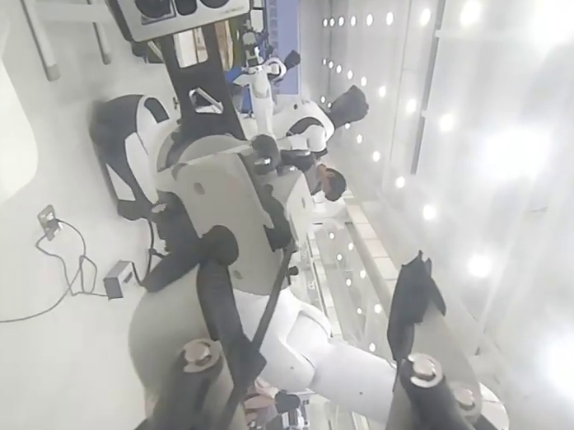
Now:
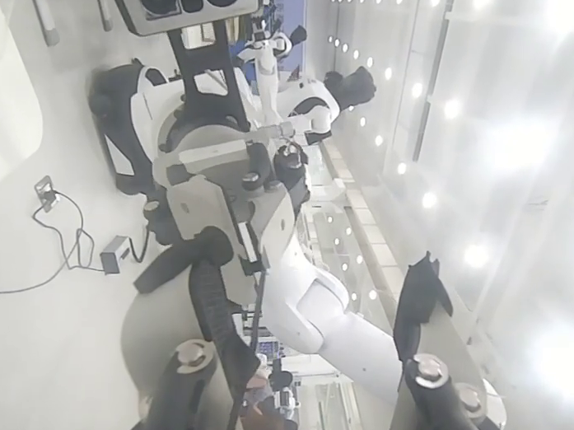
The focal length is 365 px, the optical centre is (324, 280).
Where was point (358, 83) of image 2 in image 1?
[351, 101]
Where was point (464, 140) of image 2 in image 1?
[459, 152]
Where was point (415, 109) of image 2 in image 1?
[410, 124]
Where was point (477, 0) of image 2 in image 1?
[464, 17]
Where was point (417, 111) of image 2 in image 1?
[412, 126]
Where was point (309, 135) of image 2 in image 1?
[307, 151]
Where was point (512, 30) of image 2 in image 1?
[501, 44]
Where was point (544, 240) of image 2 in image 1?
[546, 247]
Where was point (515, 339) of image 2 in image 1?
[523, 348]
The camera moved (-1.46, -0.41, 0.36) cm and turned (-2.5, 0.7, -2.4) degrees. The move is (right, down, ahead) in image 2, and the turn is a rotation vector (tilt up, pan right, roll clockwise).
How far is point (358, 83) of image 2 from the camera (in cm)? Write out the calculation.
Same point in image 1: (351, 101)
Lens distortion: small
With the camera's turn undone = (351, 101) rotated by (2.5, -0.7, 2.4) degrees = (355, 82)
Disparity in x = 355 - 358 = -3 px, too small to triangulate
Estimated depth ≈ 220.3 cm
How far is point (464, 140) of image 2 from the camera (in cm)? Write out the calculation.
Same point in image 1: (459, 152)
Lens distortion: small
With the camera's turn undone = (459, 152) rotated by (2.5, -0.7, 2.4) degrees = (462, 140)
Disparity in x = 462 - 464 = -2 px, too small to triangulate
Estimated depth ≈ 549.5 cm
